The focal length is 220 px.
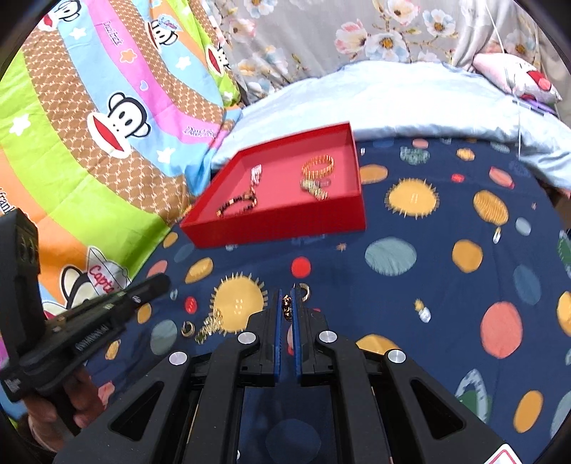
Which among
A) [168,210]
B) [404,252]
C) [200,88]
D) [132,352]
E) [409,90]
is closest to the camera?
[404,252]

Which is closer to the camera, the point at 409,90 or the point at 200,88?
the point at 409,90

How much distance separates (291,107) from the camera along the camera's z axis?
2.062 ft

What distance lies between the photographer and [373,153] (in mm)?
337

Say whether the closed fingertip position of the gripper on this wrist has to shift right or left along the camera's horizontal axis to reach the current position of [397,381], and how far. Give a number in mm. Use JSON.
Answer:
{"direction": "right", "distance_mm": 34}

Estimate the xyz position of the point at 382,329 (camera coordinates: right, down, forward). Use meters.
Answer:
(0.075, 0.070, 0.152)

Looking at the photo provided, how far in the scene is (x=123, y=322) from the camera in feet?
0.303

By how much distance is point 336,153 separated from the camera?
0.373 meters

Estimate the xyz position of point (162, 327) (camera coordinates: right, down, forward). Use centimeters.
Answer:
(-15.5, 10.9, 23.0)

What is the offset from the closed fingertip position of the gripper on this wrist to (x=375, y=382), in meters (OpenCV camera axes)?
(0.031, 0.016, -0.065)

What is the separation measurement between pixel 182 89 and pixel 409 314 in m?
0.899

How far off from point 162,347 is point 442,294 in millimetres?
295

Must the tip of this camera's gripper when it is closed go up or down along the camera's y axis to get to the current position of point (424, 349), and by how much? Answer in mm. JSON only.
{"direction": "down", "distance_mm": 45}

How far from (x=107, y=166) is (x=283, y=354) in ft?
1.782

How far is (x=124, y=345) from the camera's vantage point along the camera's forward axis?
227mm

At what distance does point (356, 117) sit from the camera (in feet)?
1.305

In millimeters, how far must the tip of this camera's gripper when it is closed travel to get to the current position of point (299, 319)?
37

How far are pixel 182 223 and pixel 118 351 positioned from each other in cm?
21.9

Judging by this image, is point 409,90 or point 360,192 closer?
point 360,192

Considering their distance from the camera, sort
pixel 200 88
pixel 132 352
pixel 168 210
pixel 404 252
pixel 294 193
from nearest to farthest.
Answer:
pixel 404 252 < pixel 132 352 < pixel 294 193 < pixel 168 210 < pixel 200 88

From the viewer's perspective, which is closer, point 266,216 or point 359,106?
point 266,216

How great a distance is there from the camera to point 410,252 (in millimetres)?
187

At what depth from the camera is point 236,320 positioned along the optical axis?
208 mm

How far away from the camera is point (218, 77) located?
782mm

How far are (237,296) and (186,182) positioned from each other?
14.16 inches

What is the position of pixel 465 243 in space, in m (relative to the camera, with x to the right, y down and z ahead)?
(0.177, 0.003, 0.167)

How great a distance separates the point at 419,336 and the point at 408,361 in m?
0.099
